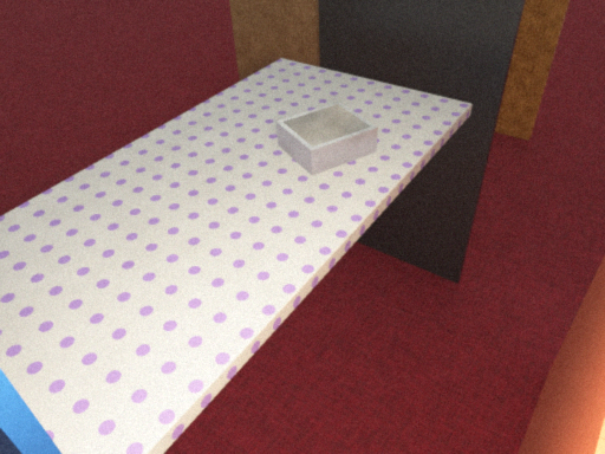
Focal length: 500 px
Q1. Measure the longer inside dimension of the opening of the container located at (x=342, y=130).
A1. 12.4 cm.

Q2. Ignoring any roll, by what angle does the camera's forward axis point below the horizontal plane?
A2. 40 deg.

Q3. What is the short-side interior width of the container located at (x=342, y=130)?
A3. 10.8 cm.

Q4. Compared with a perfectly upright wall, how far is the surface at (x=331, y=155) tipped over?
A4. 0 deg.

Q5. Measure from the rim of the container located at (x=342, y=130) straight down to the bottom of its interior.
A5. 4.3 cm.

